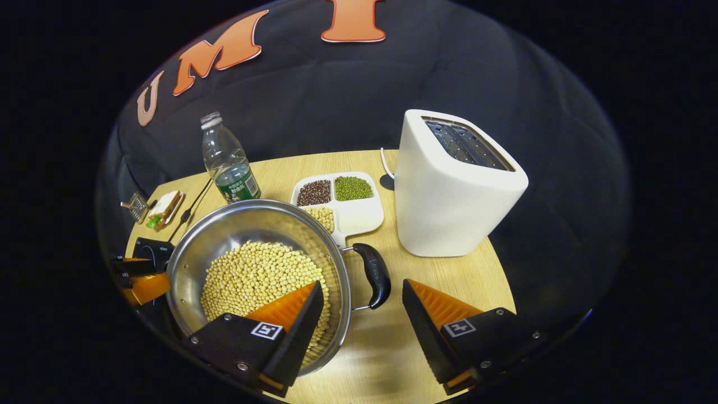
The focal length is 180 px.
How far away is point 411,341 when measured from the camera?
0.17 meters

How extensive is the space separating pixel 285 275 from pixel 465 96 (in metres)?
0.66

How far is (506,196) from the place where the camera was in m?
0.14

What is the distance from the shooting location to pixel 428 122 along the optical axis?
238mm

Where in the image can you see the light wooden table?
(392,348)

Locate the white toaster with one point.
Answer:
(454, 185)

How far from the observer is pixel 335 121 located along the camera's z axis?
0.46 metres

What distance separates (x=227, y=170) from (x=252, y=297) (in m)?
0.20

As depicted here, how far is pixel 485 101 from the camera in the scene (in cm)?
34.4

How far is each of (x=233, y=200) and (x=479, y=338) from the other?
1.017 ft

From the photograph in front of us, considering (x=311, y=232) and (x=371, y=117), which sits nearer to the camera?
(x=311, y=232)

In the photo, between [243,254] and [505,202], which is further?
[243,254]

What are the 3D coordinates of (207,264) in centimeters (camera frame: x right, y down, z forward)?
(-24.1, 8.3, 21.9)

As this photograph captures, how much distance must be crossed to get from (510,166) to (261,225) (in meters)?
0.34

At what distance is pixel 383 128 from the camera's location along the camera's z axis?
1.576 feet

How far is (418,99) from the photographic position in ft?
1.29

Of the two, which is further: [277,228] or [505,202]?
[277,228]

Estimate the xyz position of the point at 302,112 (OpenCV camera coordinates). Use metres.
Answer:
(-0.151, -0.342, 0.426)

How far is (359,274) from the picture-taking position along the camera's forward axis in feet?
0.80
